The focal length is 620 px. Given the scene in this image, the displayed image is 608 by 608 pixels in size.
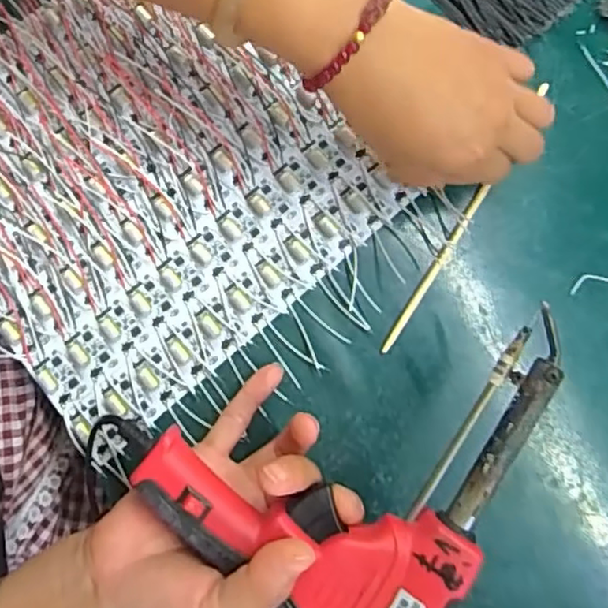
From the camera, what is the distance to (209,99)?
36.1 cm

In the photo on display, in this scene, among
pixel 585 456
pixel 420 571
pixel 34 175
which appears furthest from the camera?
pixel 585 456

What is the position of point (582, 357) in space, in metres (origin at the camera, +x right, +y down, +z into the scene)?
(0.152, 0.027, 0.381)

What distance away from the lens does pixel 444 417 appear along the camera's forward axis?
37.2 centimetres

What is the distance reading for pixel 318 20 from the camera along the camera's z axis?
0.889ft

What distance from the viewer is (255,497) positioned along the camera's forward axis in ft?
1.067

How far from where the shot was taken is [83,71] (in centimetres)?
34.9

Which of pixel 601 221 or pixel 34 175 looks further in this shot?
pixel 601 221

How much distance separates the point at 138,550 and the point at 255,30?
0.257m

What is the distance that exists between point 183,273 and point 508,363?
17.5 centimetres

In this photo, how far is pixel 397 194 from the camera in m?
0.376

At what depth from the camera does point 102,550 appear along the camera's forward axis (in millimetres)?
310

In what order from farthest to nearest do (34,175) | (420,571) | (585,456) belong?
(585,456) > (34,175) > (420,571)

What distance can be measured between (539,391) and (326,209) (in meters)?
0.145

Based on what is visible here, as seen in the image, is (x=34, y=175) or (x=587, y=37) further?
(x=587, y=37)

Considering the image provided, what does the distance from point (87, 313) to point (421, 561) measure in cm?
20.8

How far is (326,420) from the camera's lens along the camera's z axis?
36.5cm

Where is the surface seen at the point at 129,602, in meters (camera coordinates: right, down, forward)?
(-0.082, 0.135, 0.296)

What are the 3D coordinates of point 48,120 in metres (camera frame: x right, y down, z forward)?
(-0.155, -0.111, 0.344)

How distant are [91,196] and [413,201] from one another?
0.193 m

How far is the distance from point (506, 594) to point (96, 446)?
231 millimetres

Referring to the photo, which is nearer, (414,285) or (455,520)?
(455,520)

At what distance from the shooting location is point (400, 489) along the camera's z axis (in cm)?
36.4
